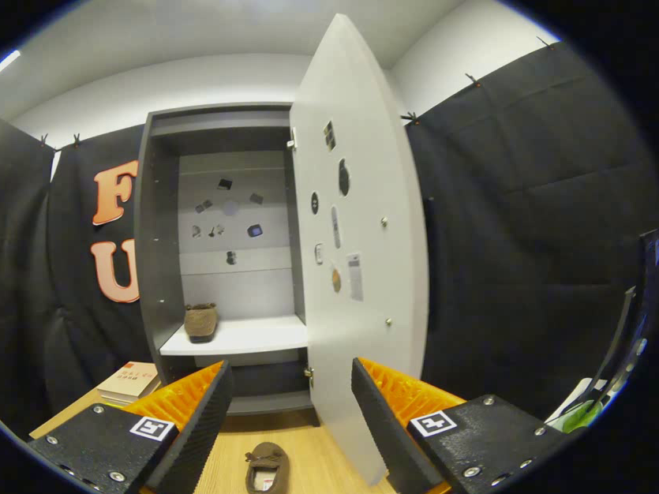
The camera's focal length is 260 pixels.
Looking through the camera, the white shelf at (252, 337) is about 21.4 inches away.
In this image, the depth of the shoe cabinet at (156, 246) is roughly 19.8 inches.
The scene depth at the surface at (290, 237) is 30.8 inches.
